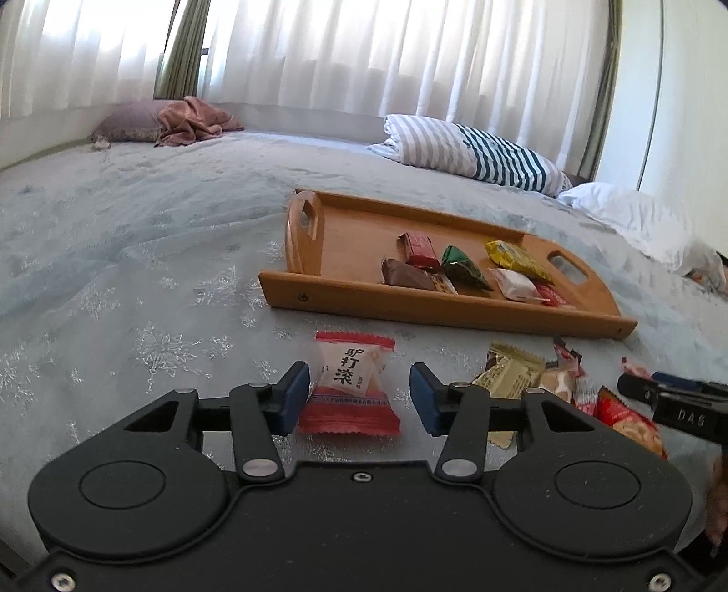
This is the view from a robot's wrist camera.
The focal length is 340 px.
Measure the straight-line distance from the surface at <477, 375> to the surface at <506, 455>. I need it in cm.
6.0
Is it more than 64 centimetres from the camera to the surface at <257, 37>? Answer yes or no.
yes
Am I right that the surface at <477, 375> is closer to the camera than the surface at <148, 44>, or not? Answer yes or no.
yes
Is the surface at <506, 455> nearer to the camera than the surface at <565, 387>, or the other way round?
surface at <506, 455>
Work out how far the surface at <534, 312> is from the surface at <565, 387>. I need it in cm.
9.2
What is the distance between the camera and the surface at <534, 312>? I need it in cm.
25.5
